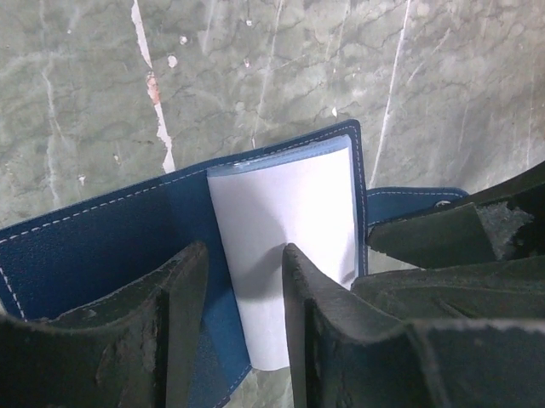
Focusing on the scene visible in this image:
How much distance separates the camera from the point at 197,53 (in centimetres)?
13.5

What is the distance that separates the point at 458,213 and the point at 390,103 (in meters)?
0.068

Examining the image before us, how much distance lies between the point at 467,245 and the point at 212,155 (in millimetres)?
129

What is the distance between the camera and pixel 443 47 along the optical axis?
214 millimetres

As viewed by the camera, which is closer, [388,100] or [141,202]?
[141,202]

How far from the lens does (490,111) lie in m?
0.256

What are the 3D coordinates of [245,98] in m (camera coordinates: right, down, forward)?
(-0.011, -0.043, 0.150)

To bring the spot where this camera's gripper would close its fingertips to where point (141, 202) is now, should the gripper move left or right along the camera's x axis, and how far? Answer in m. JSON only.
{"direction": "left", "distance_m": 0.036}

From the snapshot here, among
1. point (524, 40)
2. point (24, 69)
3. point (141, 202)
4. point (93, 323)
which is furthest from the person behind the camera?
point (524, 40)

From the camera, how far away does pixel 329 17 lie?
0.165 m

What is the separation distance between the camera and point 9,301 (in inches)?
4.53

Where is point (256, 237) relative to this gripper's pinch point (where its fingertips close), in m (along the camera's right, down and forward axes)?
(0.006, -0.005, 0.002)

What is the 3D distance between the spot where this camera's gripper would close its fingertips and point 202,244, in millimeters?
18

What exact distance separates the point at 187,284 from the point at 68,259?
48mm

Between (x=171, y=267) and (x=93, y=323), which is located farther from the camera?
(x=171, y=267)

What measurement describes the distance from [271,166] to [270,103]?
0.032 meters

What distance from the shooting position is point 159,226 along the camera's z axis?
140mm

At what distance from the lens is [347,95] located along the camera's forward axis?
18.1 cm

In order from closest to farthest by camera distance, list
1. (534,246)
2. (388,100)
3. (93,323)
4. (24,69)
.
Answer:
1. (93,323)
2. (24,69)
3. (534,246)
4. (388,100)

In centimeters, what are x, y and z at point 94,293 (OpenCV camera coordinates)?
(-6.5, 3.3, 13.1)

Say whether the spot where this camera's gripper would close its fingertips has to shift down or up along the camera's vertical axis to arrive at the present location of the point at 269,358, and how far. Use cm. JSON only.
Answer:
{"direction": "down", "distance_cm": 5.3}

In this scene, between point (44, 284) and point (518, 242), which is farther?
point (518, 242)

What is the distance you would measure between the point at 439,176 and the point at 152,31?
191 mm

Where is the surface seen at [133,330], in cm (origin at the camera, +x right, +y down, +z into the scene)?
(-2.5, 2.3, 6.5)

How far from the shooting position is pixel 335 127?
0.591 feet

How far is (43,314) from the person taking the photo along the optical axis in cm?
12.2

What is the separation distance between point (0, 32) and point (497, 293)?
6.67 inches
